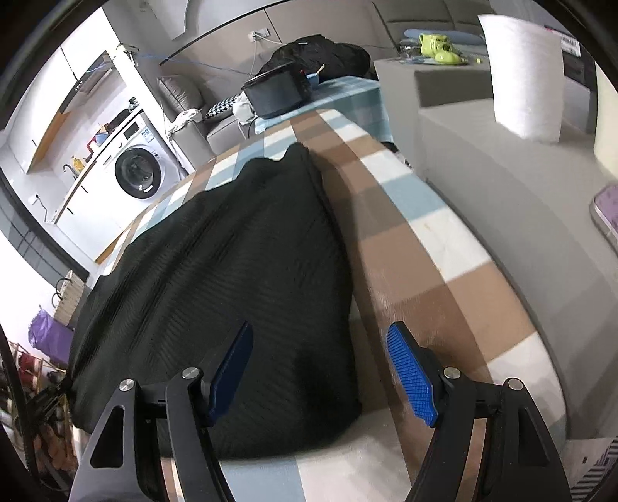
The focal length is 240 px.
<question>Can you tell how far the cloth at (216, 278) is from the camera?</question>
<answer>0.209 m</answer>
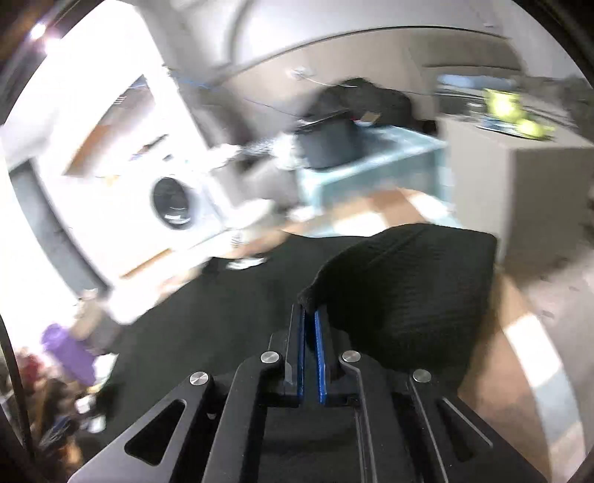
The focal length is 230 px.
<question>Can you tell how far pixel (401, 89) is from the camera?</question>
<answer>1.823 m</answer>
